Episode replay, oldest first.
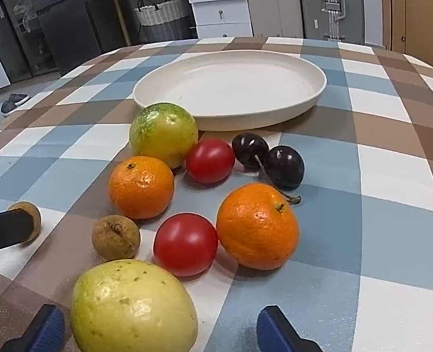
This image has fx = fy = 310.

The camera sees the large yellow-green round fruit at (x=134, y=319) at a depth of 10 cm.
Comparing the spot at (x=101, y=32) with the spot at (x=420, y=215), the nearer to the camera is the spot at (x=420, y=215).
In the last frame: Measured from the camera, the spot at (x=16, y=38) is 249 cm away.
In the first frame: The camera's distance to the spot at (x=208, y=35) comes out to 200 cm.
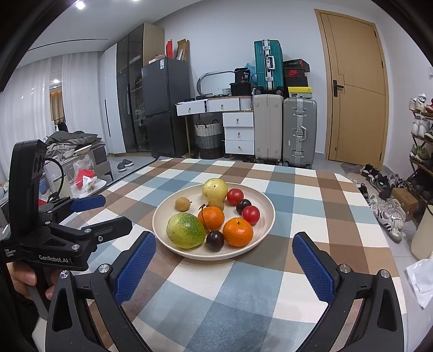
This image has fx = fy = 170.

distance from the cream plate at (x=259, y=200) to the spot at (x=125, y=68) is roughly 365 cm
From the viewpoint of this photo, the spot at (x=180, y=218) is 23 cm away.
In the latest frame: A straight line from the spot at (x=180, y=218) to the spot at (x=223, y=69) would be 279 cm long.
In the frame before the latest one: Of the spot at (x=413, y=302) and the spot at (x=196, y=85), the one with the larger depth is the spot at (x=196, y=85).
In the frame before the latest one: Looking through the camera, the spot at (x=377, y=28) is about 198 cm away.
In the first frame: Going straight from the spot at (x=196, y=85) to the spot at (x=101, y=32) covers 226 cm.
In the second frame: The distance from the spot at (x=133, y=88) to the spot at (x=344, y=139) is 367 cm.
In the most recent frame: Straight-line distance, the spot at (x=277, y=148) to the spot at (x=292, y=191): 159 cm.
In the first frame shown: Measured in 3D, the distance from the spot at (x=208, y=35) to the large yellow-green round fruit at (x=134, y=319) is 216 cm.
